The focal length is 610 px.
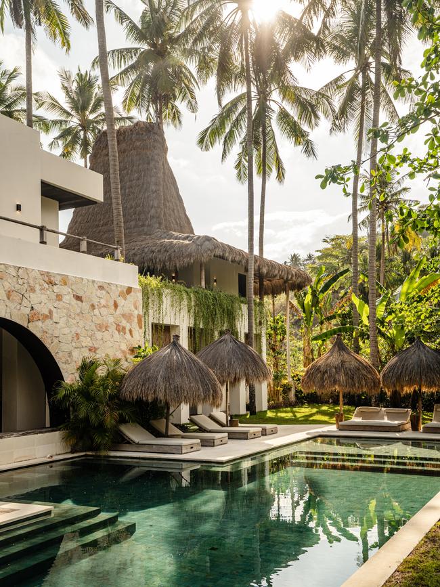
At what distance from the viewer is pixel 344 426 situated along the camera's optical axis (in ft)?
53.3

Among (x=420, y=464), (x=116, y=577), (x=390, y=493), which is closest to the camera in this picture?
(x=116, y=577)

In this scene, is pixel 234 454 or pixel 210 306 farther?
pixel 210 306

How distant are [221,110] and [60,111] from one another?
11.7m

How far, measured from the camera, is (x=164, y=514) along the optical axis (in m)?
7.43

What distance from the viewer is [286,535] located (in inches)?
252

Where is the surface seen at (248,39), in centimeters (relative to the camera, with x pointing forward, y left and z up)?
(2105, -100, 882)

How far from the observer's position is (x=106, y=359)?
13570 mm

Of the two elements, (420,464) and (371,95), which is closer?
(420,464)

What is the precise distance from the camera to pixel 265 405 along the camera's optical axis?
22.6 meters

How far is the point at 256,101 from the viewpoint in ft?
78.4

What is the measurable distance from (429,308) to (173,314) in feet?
24.6

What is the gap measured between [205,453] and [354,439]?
4.76 metres

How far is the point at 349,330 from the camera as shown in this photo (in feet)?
74.2

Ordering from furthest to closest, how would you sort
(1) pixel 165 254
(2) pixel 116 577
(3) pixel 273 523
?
1. (1) pixel 165 254
2. (3) pixel 273 523
3. (2) pixel 116 577

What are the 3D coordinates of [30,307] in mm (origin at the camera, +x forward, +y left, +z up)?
(11680, 3663, -261)

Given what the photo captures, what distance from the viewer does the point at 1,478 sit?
9.83 metres

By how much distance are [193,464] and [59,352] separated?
3.60m

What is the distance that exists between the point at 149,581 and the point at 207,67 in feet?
67.1

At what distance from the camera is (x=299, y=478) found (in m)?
9.69

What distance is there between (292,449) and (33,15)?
1740 cm

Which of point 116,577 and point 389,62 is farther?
point 389,62

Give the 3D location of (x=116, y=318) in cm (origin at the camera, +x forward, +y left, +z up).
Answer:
(1422, 242, -59)
